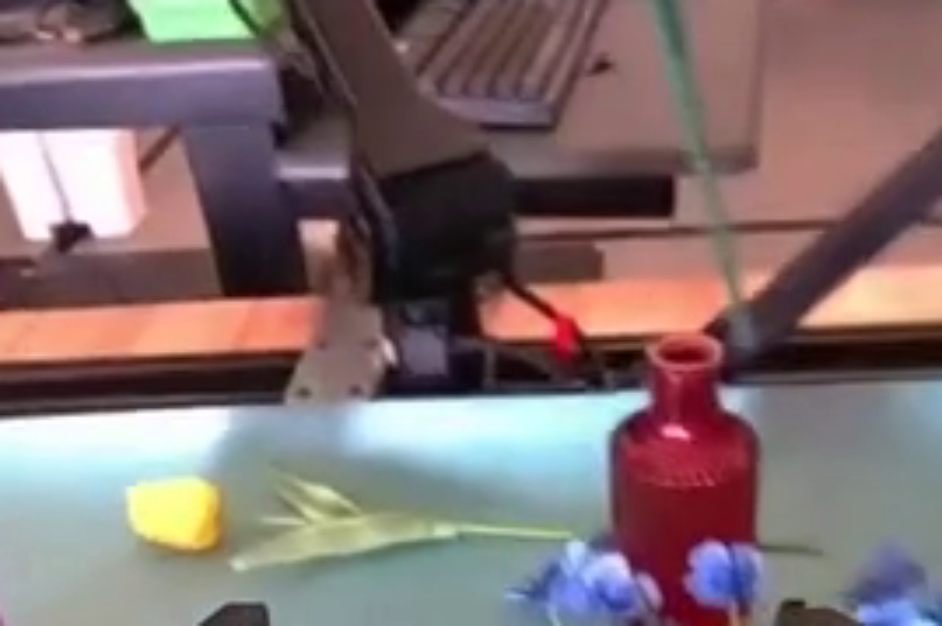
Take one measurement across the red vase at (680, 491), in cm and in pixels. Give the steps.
True size ≈ 5.5 cm
Endpoints: (611, 491), (754, 491)
Size in the image = 754 − 611 = 143 px
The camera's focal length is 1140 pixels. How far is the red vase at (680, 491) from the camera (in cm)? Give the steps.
Distance = focal length × true size ÷ size in the image = 1140 × 5.5 ÷ 143 = 43.8 cm
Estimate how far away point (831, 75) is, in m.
3.464
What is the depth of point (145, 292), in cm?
275.6
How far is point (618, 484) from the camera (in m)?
0.461
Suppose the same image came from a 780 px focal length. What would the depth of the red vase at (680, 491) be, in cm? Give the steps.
Distance = focal length × true size ÷ size in the image = 780 × 5.5 ÷ 143 = 30.0 cm
